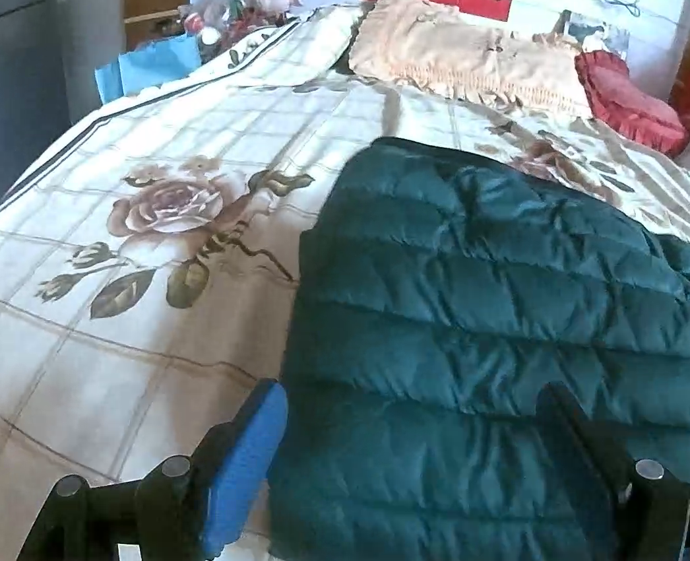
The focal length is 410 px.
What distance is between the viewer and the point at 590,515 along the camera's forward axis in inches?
2.46

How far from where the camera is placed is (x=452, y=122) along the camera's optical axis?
0.609 m

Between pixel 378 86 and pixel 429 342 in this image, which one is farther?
pixel 378 86

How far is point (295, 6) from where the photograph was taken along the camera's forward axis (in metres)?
1.071

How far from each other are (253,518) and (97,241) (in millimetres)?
313

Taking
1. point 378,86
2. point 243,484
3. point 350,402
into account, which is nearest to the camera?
point 243,484

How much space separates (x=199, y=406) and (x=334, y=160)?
13.46 inches

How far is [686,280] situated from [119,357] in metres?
0.387

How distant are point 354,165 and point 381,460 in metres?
0.181

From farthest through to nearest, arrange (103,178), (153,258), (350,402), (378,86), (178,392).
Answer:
(378,86) → (103,178) → (153,258) → (178,392) → (350,402)

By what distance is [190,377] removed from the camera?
0.825ft

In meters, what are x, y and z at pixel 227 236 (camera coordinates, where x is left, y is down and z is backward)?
(0.109, -0.040, -0.366)

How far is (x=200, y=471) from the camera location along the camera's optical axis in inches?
2.94

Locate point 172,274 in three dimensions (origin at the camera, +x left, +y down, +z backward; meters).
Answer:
(0.148, -0.006, -0.327)

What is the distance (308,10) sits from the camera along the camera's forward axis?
1.087 metres

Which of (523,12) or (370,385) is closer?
(370,385)

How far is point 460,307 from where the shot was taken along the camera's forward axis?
182 millimetres

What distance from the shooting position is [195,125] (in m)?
0.575

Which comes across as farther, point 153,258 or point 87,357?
point 153,258

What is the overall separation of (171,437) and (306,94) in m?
0.645

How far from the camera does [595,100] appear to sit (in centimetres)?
85.8

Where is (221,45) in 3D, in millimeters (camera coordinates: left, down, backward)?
(366, -645, -964)

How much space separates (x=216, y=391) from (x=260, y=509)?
82 mm
